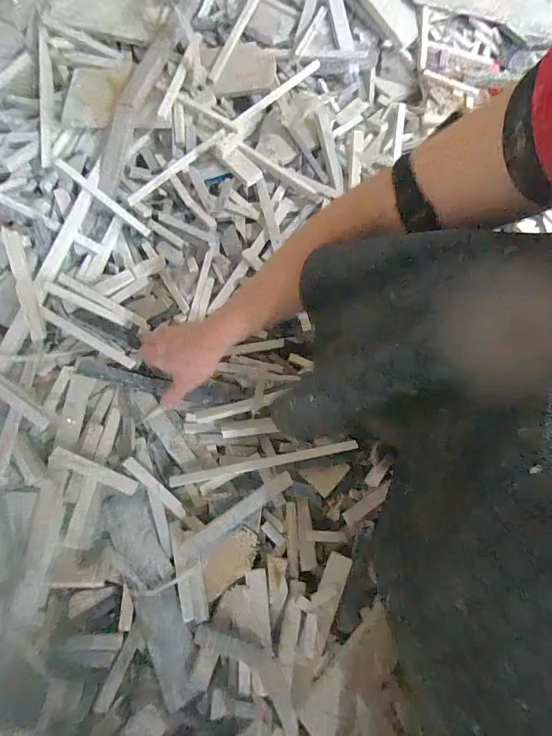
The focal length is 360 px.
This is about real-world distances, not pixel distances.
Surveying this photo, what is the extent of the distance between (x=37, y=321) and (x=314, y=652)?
1.915 feet

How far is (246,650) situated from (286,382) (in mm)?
345

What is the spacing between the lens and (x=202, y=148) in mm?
624

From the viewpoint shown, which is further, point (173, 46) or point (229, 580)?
point (173, 46)

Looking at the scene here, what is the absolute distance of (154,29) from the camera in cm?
67.7

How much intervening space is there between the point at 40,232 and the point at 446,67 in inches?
33.88

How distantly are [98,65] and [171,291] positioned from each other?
1.570 ft

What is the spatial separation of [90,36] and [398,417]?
902 millimetres

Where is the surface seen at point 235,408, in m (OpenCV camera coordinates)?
(-0.062, 0.062, 0.541)

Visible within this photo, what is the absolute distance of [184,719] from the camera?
1.346 ft

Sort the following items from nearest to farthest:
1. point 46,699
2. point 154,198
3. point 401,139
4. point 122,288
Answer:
point 46,699, point 122,288, point 154,198, point 401,139

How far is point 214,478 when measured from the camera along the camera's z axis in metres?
0.50

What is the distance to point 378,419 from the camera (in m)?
0.53

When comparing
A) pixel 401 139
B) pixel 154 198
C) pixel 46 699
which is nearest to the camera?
pixel 46 699

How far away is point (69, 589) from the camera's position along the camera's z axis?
43.9 centimetres

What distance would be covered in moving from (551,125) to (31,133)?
77.7 cm

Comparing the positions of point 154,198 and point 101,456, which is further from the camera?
point 154,198

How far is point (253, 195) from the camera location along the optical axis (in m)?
0.65

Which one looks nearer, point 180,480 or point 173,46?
point 180,480

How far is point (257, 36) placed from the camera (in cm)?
72.2

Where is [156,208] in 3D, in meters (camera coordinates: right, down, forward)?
(-0.214, -0.286, 0.635)

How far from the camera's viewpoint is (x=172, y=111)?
24.76 inches

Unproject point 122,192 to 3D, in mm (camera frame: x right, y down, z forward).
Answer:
(-272, -312, 629)
